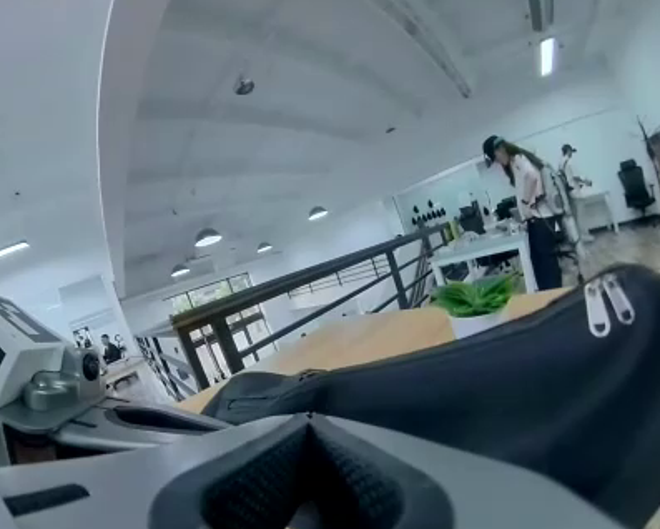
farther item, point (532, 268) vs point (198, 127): point (198, 127)
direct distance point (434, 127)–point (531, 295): 5.8 meters
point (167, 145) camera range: 3.3 meters
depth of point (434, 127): 5.2 meters
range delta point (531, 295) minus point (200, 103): -2.3 meters
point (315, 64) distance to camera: 3.0 meters
